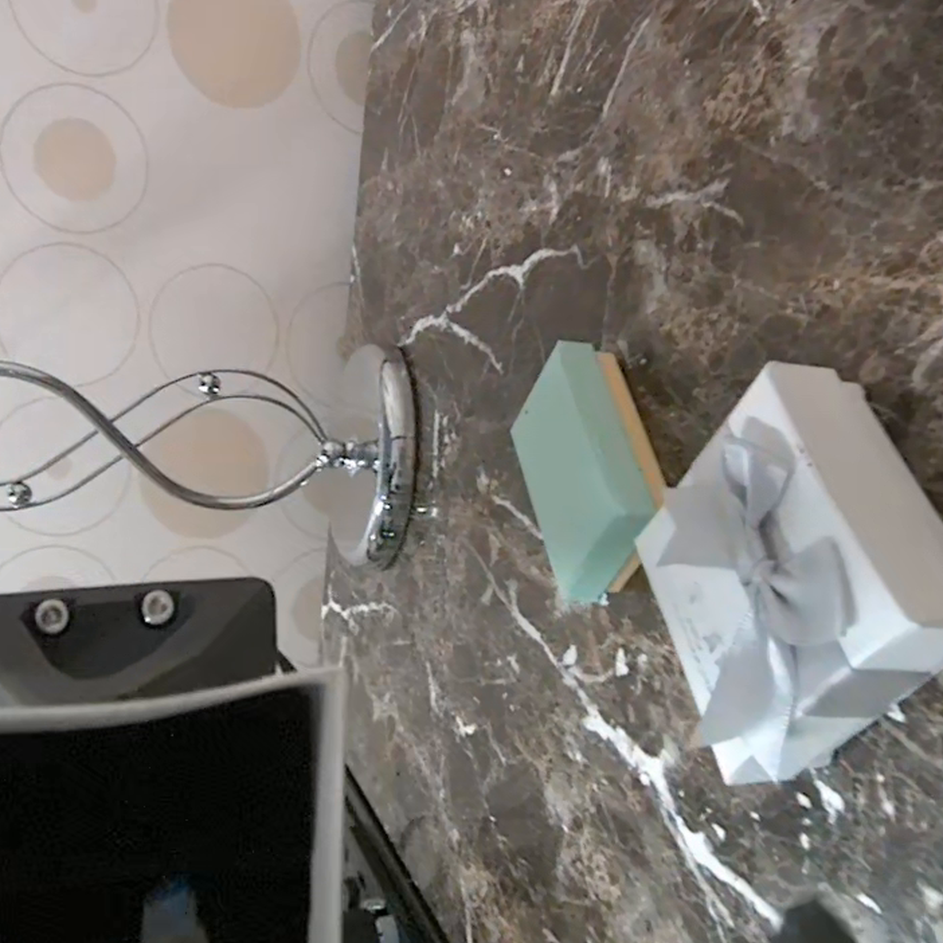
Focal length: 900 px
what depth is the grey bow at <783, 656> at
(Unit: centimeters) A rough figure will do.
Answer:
around 21 centimeters
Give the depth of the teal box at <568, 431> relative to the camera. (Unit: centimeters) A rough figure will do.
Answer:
around 34 centimeters
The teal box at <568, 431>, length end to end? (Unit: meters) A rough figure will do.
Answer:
around 0.08 meters
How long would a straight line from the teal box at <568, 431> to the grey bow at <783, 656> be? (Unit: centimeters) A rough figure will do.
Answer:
around 14 centimeters
